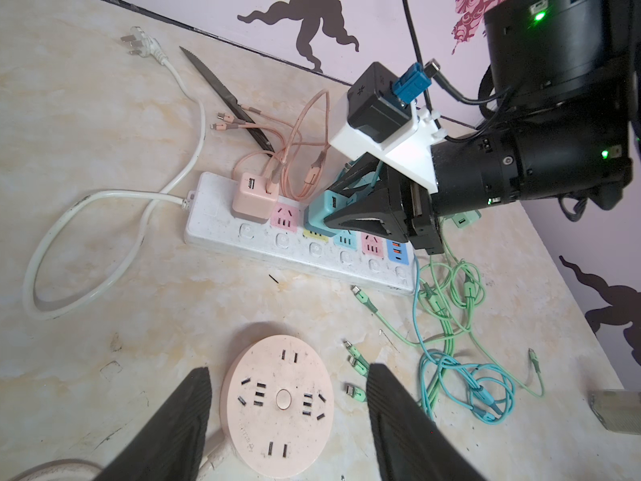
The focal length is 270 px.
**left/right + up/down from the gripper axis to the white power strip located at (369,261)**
106 millimeters right, 99 millimeters down

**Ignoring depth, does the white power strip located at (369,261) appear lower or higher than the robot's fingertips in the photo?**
higher

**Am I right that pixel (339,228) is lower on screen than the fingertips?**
no

